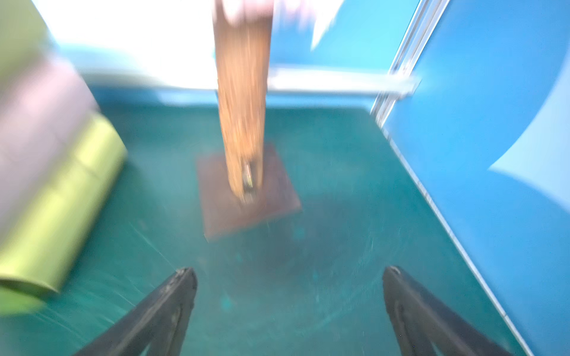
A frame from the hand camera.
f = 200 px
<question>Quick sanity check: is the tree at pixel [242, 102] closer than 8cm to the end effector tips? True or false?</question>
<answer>False</answer>
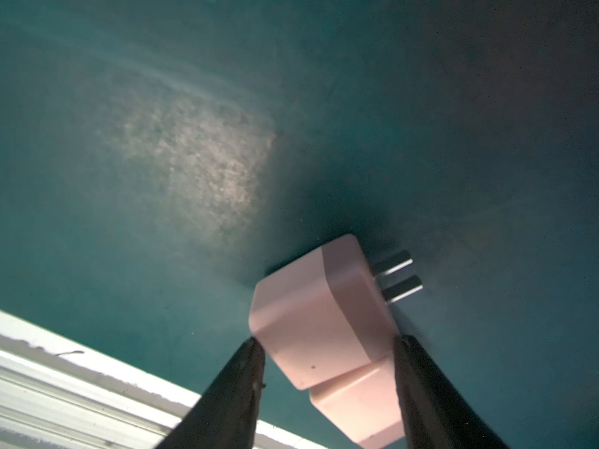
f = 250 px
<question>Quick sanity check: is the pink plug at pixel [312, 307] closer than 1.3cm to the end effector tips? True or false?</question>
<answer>False</answer>
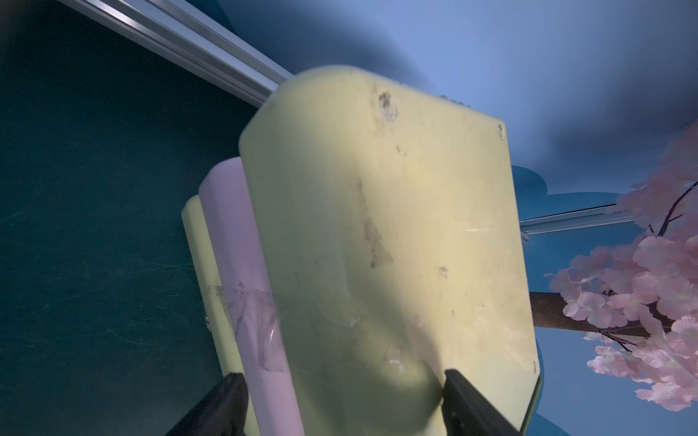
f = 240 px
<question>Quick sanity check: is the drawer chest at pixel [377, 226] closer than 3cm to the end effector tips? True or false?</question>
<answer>False</answer>
